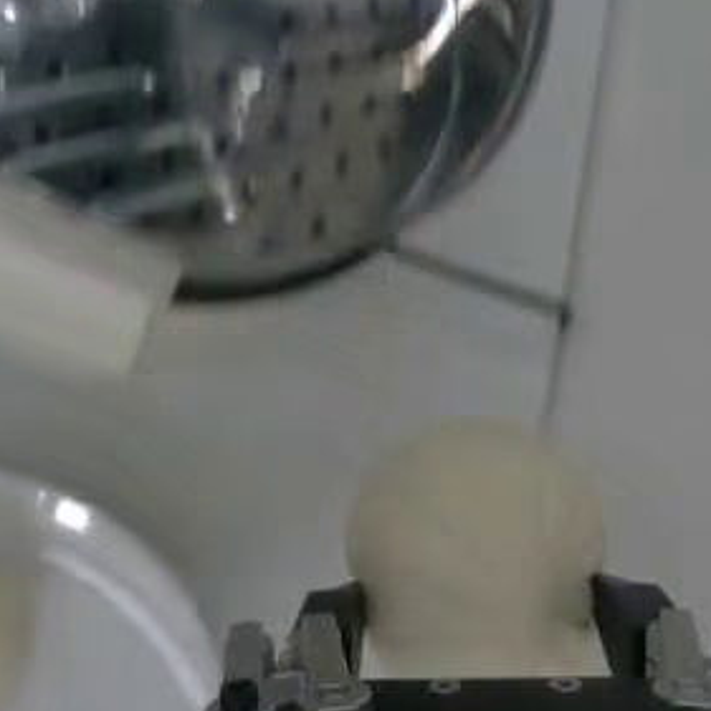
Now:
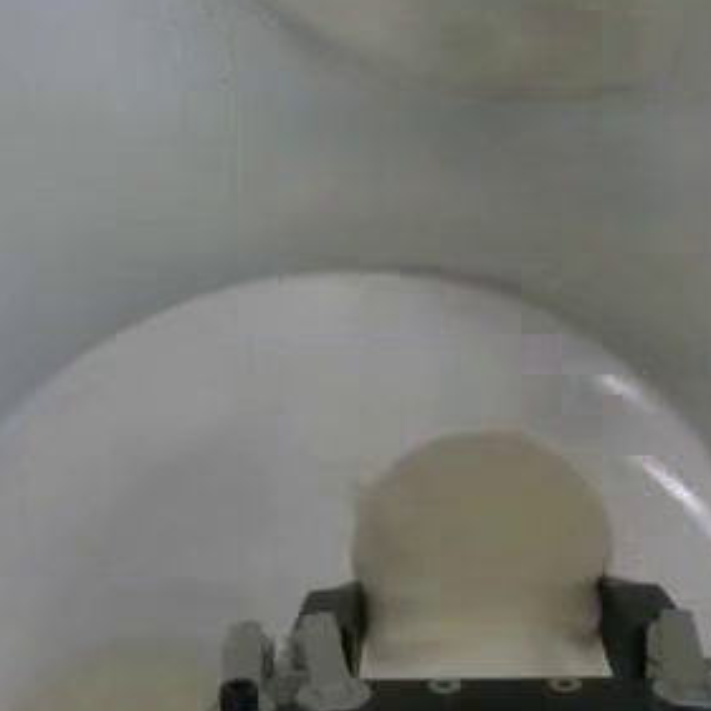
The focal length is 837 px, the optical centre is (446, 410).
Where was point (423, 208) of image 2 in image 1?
[18, 416]
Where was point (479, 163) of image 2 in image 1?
[68, 389]
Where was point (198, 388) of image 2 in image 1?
out of view
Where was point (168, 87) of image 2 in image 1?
out of view
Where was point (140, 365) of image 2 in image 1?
out of view
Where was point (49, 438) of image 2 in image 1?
out of view
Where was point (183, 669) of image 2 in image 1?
out of view
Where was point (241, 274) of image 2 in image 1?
out of view
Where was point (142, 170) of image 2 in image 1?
out of view
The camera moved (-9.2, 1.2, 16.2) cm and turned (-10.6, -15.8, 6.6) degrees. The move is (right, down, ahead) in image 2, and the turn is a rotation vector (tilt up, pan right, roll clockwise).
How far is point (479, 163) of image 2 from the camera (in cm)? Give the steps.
Same point in image 1: (68, 389)
Lens distortion: small
With the camera's turn undone = (68, 389) rotated by (10.6, 15.8, -6.6) degrees = (308, 267)
Disparity in x = 308 - 479 = -171 px
Pixels from centre = 308 - 446 = -138 px
Depth = (focal length · move right - pixels from centre · move ahead) / disparity = (837 · (-9.2) - (-138) · 16.2) / (-171) = (-7700.4 - (-2235.6)) / (-171) = -5464.8 / (-171) = 32.0 cm
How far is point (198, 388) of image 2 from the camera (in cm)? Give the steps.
Same point in image 1: out of view, so can't triangulate
Depth by eye ≈ 27.1 cm
